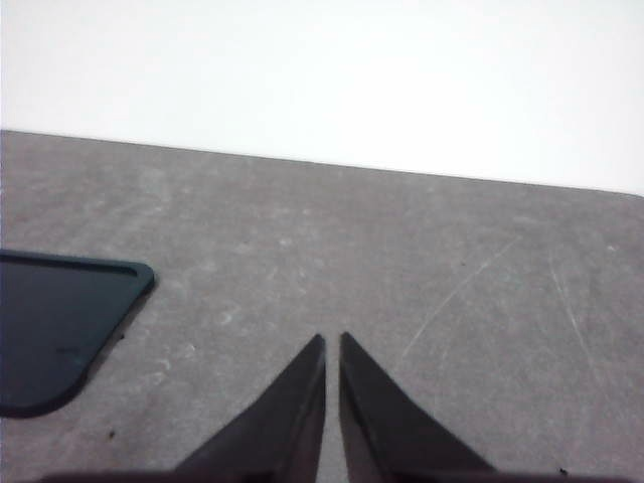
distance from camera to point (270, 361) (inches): 12.6
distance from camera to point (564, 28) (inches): 25.3
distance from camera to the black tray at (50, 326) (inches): 12.7
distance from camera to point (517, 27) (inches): 25.4
